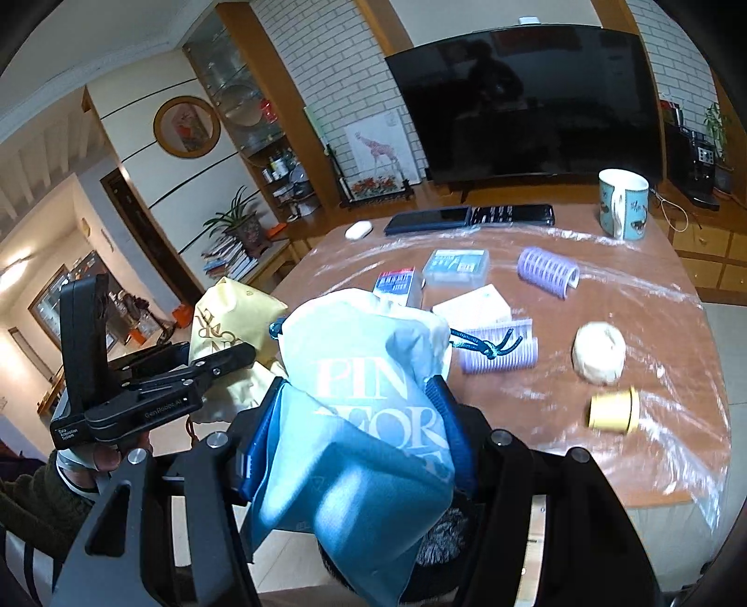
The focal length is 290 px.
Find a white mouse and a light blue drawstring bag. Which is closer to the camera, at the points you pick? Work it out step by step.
White mouse: at (358, 230), depth ≈ 57.3 cm
Light blue drawstring bag: at (369, 420), depth ≈ 8.5 cm
Comparison: 8.5 < 57.3
Closer: light blue drawstring bag
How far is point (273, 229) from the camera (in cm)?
210.6
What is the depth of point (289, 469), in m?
0.070
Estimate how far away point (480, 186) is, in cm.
129.1
